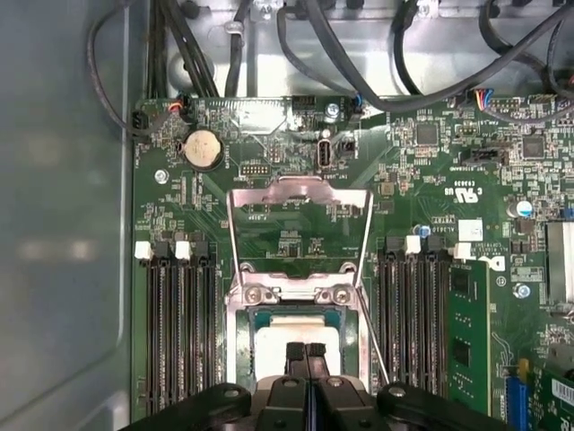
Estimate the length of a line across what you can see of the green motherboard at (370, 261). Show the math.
Actual size ≈ 21.6 cm
Edges: (136, 256), (547, 265)
Apparent size = sqrt((547 - 136)^2 + (265 - 256)^2) = 411 px
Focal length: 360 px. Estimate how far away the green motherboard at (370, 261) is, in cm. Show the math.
Depth = focal length * actual size / apparent size = 360 * 21.6 / 411 = 18.9 cm
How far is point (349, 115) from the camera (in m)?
0.195
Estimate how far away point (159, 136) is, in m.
0.197
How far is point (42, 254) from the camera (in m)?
0.129
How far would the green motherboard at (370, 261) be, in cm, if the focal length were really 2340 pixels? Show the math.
Depth = focal length * actual size / apparent size = 2340 * 21.6 / 411 = 123.0 cm
